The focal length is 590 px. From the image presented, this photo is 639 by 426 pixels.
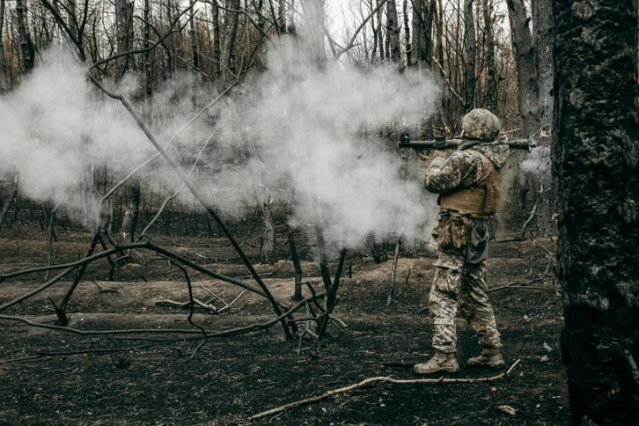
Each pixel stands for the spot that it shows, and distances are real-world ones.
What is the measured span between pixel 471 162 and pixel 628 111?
2123 millimetres

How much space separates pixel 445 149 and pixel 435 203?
5.31 metres

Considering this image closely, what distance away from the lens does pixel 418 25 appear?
28.8 feet

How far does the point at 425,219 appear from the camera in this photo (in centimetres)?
1004

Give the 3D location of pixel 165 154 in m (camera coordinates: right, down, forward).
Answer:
(-0.88, -0.33, 3.38)

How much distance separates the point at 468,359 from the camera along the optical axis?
4.65 metres

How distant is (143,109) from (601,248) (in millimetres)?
9991

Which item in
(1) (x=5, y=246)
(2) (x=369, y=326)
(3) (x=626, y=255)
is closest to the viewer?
(3) (x=626, y=255)

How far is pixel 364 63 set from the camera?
15.1 meters

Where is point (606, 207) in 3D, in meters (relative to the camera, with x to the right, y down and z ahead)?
(1.13, -0.02, 2.27)

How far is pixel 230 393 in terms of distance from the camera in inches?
162

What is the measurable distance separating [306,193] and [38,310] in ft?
14.0

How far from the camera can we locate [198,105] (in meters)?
20.2

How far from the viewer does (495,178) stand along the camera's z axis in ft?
15.0

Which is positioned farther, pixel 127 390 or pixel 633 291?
pixel 127 390

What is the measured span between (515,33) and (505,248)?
4.03 metres

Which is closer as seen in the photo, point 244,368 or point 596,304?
point 596,304

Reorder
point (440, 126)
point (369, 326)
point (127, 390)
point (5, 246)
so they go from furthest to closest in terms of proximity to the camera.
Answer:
point (5, 246)
point (440, 126)
point (369, 326)
point (127, 390)

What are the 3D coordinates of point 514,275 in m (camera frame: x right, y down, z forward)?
(2.61, 0.84, 7.76)

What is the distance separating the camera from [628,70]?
226 centimetres

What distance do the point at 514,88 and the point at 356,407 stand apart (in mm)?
28034

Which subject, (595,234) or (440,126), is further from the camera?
(440,126)

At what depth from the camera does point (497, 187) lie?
15.0ft
